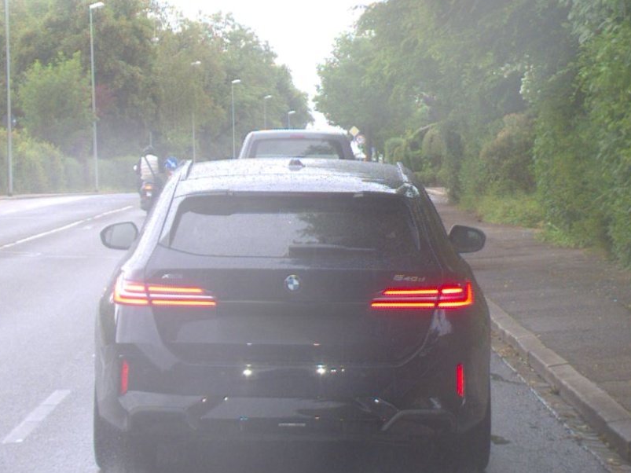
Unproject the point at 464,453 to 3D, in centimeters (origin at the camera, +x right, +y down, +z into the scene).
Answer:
(65, 94, 1170)

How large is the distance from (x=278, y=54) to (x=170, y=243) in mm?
948

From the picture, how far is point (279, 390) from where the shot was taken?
1163 centimetres

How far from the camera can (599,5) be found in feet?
93.1

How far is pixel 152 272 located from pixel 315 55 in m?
1.17

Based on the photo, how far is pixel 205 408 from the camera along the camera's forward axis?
1158cm

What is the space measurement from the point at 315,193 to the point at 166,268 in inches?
28.9

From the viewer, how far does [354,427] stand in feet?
38.2

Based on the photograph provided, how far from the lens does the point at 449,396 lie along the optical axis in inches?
461

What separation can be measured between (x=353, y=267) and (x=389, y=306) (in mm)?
242

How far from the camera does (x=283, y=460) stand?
11.7m

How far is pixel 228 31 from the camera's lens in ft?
38.2

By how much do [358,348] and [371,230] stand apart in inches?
20.2

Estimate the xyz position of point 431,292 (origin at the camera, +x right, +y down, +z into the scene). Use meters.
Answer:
(0.50, 0.24, 11.66)

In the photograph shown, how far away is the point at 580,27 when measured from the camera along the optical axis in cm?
3126

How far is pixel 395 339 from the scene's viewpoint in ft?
38.3

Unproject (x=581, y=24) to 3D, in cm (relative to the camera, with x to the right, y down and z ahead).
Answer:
(309, -243, 3117)
